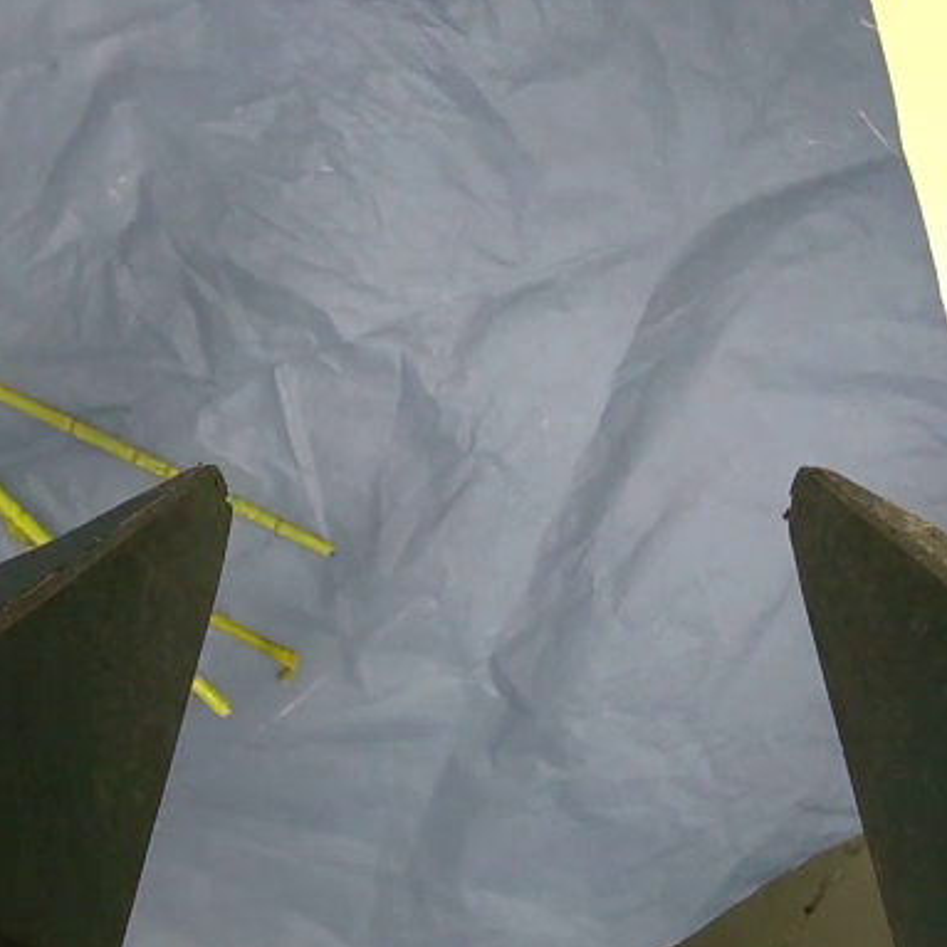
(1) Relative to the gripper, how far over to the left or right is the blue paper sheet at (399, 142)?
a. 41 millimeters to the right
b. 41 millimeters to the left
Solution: b
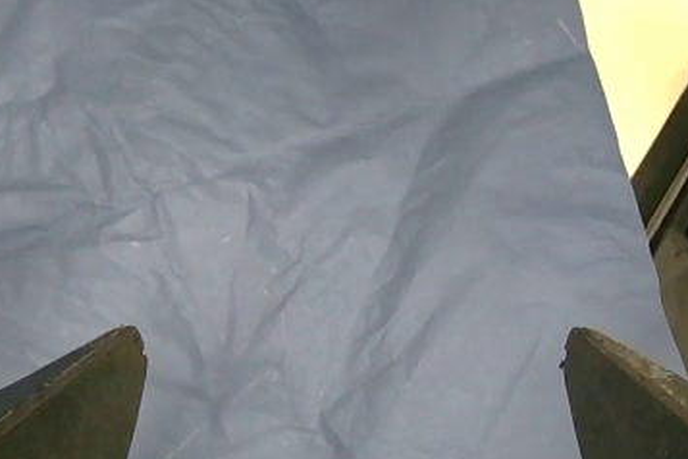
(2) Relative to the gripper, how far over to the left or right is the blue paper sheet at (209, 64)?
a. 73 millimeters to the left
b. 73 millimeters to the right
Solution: a
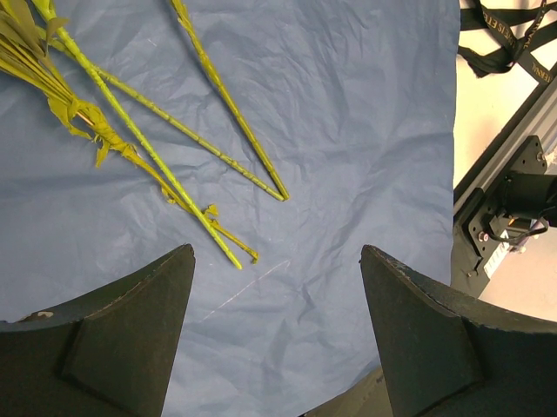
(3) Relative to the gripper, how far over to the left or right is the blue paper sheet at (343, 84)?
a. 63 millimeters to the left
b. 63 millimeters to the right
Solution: b
